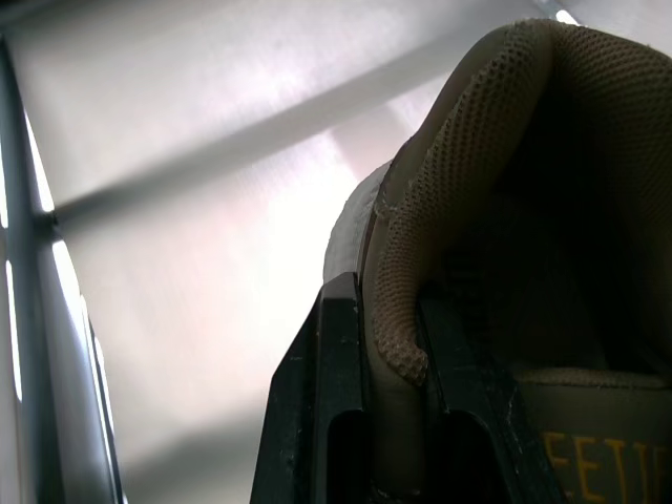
- Depth to the spot at pixel (191, 128), please.
- About 86.5 centimetres.
- Give the depth of the spot at pixel (30, 133) relative to the camera.
- About 90.4 centimetres.
- Which is closer: the spot at pixel (334, 413), the spot at pixel (477, 277)?
- The spot at pixel (334, 413).
- distance from camera to the spot at pixel (623, 230)?
- About 9.1 centimetres.
- Estimate depth: the spot at pixel (470, 360).
- About 6.8 centimetres.
- How far do you reckon the spot at pixel (30, 133) is from the spot at pixel (398, 217)?
- About 111.0 centimetres.
- The spot at pixel (398, 217) — depth?
- About 7.3 centimetres.
